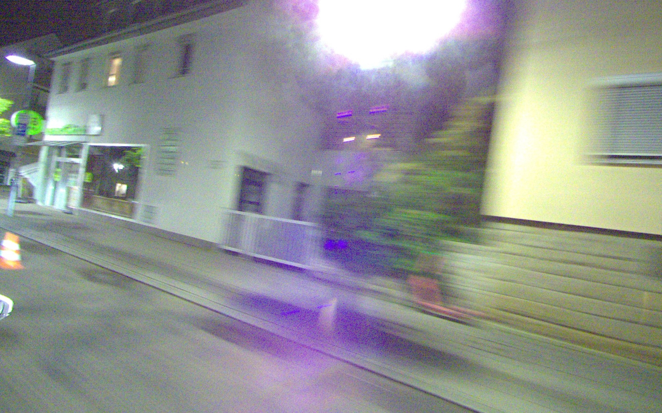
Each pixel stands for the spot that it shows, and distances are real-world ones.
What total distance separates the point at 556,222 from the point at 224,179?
8129 mm

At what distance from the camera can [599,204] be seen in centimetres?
528

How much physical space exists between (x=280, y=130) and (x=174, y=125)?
3.48m

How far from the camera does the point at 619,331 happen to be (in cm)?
504

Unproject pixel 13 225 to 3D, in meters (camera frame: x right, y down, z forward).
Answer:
(-9.16, 0.26, 9.76)

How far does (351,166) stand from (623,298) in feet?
30.1

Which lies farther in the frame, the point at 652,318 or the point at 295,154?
the point at 295,154

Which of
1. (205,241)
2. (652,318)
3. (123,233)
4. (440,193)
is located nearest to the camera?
(652,318)

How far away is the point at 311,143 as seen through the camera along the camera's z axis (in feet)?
43.4

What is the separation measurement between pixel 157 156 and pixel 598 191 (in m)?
12.1

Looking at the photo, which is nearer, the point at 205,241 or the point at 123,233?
the point at 205,241

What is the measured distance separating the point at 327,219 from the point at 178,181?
19.4ft

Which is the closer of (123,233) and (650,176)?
(650,176)

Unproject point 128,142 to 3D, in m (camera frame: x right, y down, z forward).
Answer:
(-7.60, -2.63, 12.70)

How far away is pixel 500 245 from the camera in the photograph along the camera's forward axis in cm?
598

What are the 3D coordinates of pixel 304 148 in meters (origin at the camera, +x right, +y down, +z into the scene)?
(-1.06, -2.46, 12.91)

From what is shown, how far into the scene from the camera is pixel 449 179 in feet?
22.6

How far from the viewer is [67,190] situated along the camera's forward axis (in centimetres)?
1643

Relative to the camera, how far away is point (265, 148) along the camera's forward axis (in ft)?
36.4

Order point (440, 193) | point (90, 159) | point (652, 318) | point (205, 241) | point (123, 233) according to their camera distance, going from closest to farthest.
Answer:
point (652, 318), point (440, 193), point (205, 241), point (123, 233), point (90, 159)

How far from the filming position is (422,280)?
6.10 meters

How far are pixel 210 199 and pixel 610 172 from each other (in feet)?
30.4

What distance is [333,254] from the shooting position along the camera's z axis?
7.75 m
